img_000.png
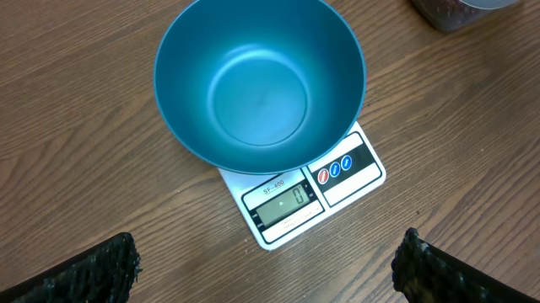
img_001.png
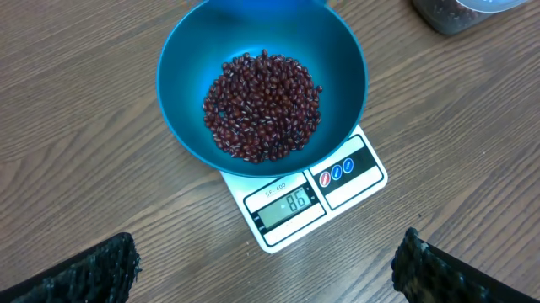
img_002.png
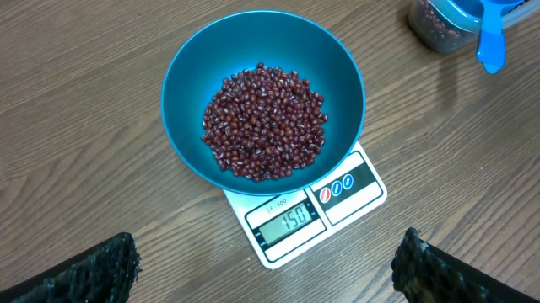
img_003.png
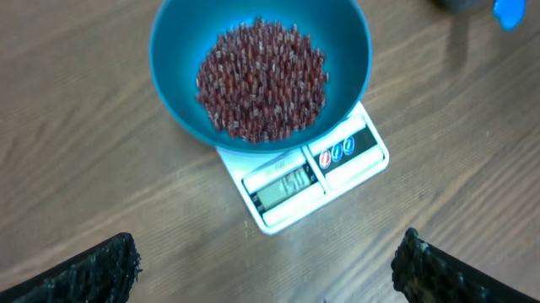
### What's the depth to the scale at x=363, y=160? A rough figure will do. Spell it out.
Twenty-eight centimetres.

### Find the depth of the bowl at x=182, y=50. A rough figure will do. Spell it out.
Twenty-four centimetres.

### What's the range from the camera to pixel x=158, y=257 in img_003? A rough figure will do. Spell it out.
Twenty-seven centimetres.

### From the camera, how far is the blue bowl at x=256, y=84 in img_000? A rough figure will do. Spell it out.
Twenty-nine centimetres.

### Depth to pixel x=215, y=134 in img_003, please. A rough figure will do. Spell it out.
Twenty-four centimetres.

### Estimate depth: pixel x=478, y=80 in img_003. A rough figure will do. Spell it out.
Thirty-two centimetres.

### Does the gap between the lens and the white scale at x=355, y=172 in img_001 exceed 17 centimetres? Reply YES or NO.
YES.

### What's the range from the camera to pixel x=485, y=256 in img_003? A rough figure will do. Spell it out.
Twenty-eight centimetres.

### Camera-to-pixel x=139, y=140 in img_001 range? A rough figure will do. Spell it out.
Thirty-one centimetres.

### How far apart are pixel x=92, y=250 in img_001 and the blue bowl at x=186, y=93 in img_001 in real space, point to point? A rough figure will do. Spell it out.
Twenty centimetres.

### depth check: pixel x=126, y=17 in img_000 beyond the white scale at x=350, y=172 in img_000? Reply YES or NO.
YES.

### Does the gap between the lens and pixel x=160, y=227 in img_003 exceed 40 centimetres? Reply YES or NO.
NO.

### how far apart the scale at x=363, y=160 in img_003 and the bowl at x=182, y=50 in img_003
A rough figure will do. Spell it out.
Twenty centimetres.

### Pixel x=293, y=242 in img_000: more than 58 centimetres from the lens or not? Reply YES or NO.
NO.

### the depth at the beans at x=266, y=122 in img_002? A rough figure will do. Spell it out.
Twenty-six centimetres.

